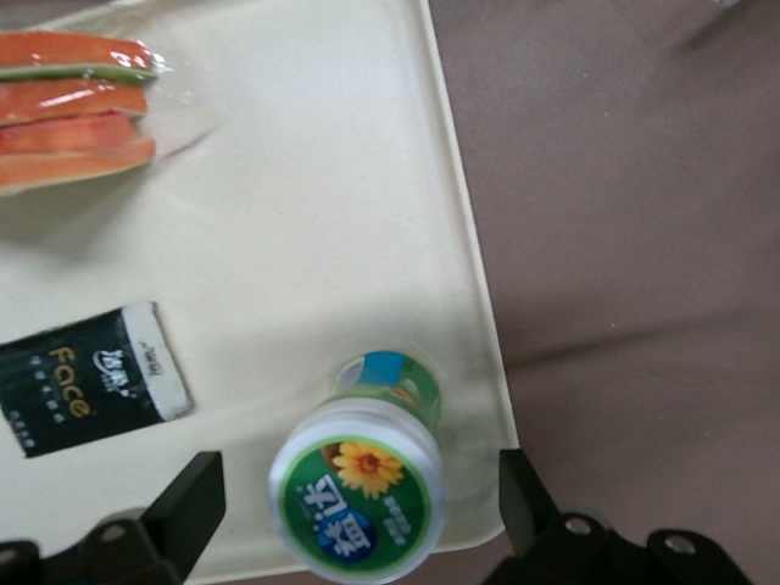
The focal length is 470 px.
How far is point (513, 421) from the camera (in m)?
0.21
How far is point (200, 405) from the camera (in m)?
0.23
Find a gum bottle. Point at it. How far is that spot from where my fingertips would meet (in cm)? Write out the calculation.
Where the fingertips would meet: at (365, 454), depth ≈ 15.5 cm
Gum bottle: at (360, 495), depth ≈ 13.8 cm
Ahead = object depth − fingertip depth = 13.8 − 15.5 = -1.7 cm
Right of the fingertips ≈ -0.1 cm
Down from the fingertips ≈ 0.7 cm
Straight-line distance = √(ahead² + right² + down²) = √((-1.7)² + (-0.1)² + 0.7²) = 1.8 cm
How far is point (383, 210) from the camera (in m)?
0.20
